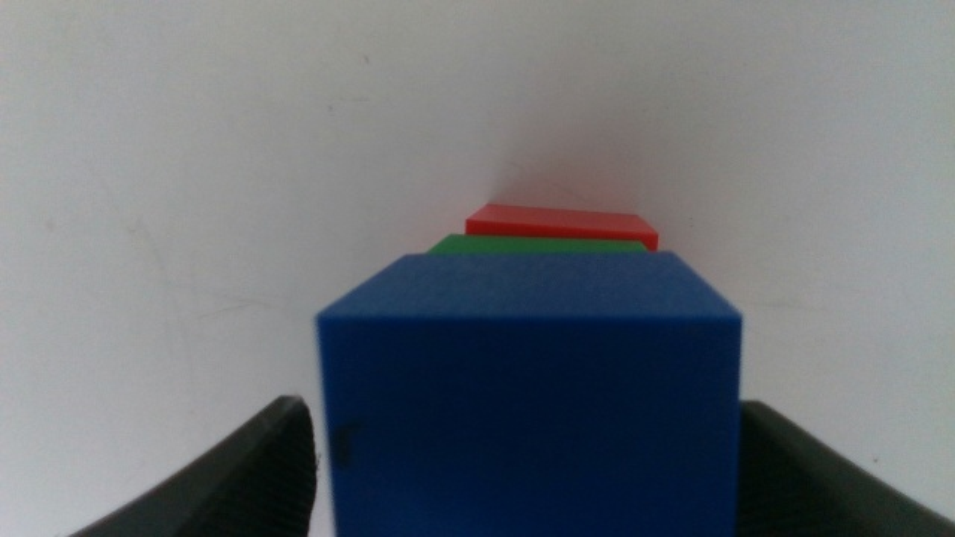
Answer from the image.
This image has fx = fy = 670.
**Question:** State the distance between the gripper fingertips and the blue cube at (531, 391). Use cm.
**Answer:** 2 cm

